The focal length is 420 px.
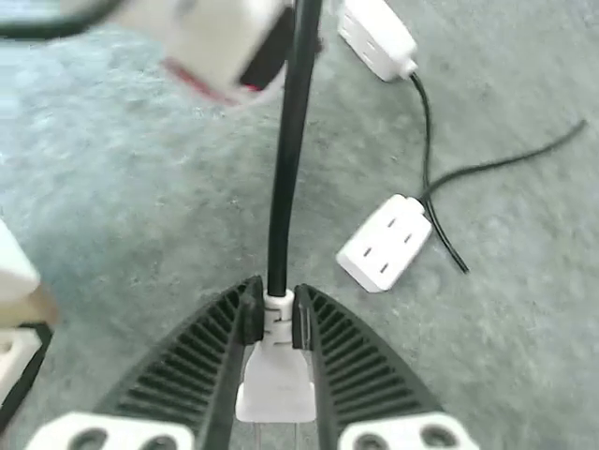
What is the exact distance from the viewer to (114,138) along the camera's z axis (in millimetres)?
247

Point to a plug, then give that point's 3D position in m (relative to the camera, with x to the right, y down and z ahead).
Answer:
(273, 380), at (-0.012, 0.051, 0.140)

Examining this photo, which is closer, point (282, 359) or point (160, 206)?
point (282, 359)

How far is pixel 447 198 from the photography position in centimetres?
25.8

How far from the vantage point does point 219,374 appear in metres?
0.09

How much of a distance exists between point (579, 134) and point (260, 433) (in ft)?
0.89

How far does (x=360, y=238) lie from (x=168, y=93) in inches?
5.84

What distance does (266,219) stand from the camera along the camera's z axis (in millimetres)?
242

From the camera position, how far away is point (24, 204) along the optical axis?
0.23 meters

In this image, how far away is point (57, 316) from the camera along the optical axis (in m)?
0.22

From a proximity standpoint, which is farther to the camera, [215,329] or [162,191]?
[162,191]

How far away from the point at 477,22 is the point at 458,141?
98 mm

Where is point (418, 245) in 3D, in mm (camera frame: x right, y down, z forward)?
(59, 11, 226)

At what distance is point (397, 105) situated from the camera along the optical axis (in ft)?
0.89

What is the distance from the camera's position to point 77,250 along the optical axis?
226mm

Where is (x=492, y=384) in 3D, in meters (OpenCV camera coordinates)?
(0.099, 0.086, 0.229)

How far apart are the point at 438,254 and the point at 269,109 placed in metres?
0.14

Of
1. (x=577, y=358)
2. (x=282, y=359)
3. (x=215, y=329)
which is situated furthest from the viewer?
(x=577, y=358)
